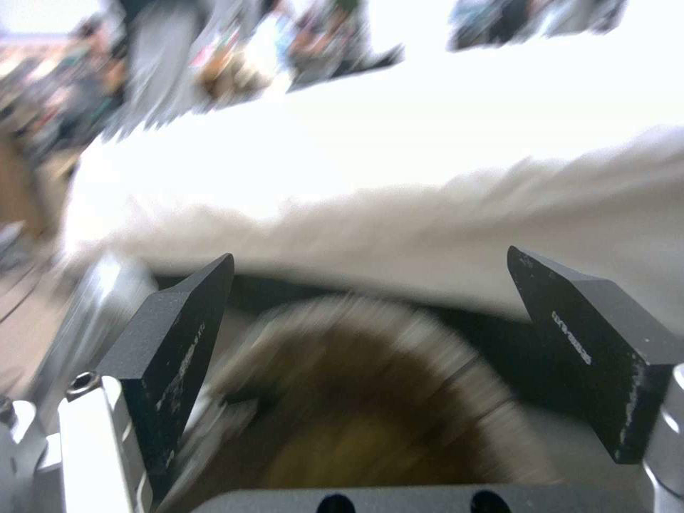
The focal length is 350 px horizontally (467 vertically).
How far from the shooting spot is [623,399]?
8.0 centimetres

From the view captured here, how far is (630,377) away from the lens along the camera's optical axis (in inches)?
3.05

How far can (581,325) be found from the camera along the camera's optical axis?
0.09 metres

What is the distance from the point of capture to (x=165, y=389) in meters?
0.08

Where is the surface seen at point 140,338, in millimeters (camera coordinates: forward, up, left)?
(82, -14, 48)

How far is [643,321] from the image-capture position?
83 millimetres

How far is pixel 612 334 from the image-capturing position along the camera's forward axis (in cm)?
8.2

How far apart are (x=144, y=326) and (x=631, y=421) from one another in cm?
11.7

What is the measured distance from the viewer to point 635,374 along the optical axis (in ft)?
0.25

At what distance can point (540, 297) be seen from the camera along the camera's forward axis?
11.0 centimetres

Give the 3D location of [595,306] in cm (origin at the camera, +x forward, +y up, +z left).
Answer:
(8.6, -0.8, -6.3)

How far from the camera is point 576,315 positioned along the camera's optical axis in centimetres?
9.4

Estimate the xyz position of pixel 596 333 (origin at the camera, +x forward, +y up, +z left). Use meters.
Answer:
(0.086, -0.013, -0.064)
